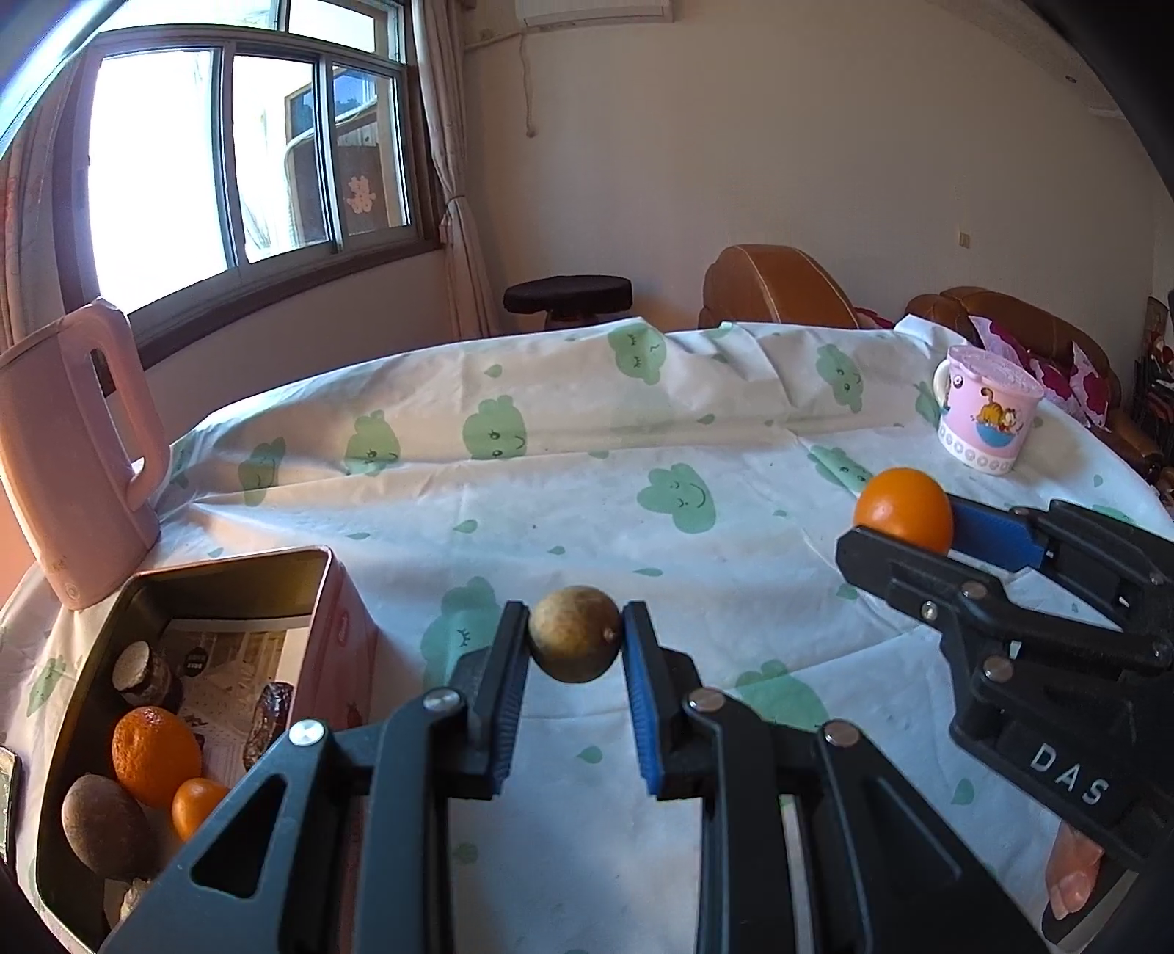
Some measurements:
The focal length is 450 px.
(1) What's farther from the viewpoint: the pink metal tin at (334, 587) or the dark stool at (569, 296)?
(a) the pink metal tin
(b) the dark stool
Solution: (b) the dark stool
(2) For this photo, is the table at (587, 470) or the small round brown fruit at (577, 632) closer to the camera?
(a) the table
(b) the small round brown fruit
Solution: (b) the small round brown fruit
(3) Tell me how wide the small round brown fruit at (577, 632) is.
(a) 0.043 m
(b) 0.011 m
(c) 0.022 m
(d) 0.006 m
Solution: (c) 0.022 m
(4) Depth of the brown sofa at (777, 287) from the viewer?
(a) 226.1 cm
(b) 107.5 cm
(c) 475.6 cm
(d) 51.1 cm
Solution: (b) 107.5 cm
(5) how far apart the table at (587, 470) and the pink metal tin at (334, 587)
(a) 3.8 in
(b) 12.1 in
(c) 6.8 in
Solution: (c) 6.8 in
